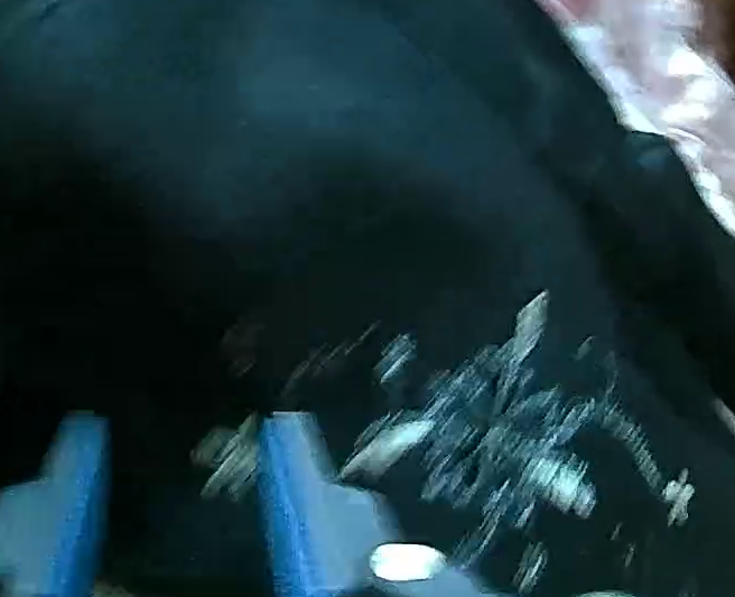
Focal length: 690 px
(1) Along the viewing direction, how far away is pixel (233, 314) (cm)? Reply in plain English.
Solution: Estimated at 12.7 centimeters.
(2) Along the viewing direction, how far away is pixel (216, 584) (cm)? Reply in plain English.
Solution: Estimated at 11.6 centimeters.
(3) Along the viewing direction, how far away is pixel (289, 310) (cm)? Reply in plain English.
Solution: Estimated at 13.5 centimeters.
